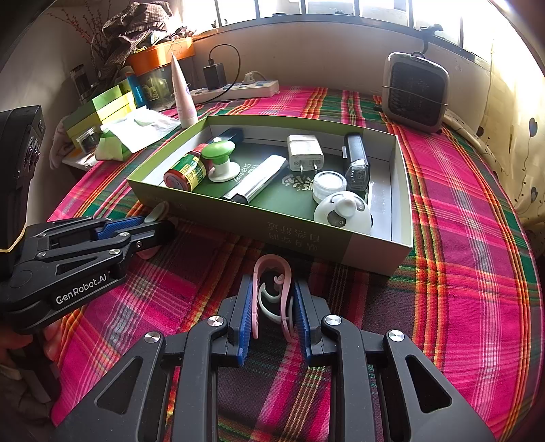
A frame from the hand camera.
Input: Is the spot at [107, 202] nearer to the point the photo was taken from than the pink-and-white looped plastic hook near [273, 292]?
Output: No.
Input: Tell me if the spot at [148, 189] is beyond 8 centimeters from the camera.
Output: Yes.
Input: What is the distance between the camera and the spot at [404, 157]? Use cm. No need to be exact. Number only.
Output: 21
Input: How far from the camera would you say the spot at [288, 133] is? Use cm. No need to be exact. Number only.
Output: 23
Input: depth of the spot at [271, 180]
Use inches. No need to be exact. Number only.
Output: 7
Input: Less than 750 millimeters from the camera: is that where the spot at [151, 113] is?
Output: Yes.
